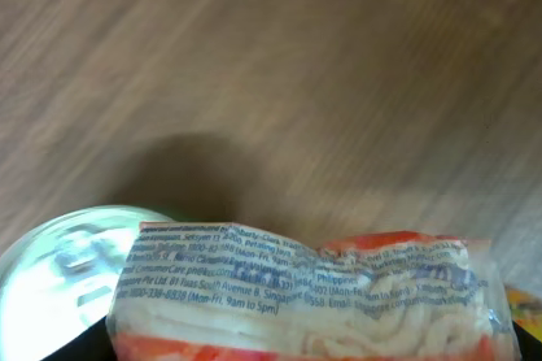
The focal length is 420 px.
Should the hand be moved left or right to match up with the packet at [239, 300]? Left
